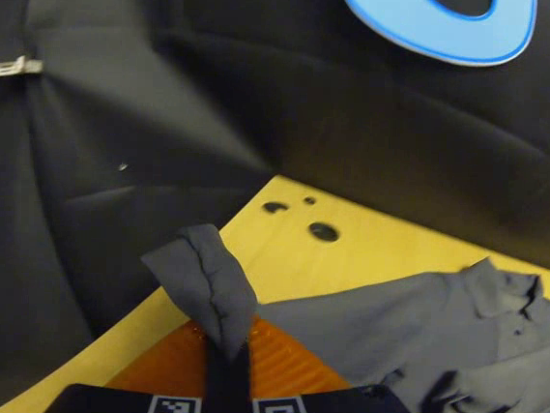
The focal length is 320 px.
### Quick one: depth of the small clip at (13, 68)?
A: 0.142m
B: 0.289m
B: 0.289m

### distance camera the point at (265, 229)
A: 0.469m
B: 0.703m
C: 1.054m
A: 0.469m

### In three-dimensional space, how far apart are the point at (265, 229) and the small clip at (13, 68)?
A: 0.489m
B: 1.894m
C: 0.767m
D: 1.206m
A: 0.489m

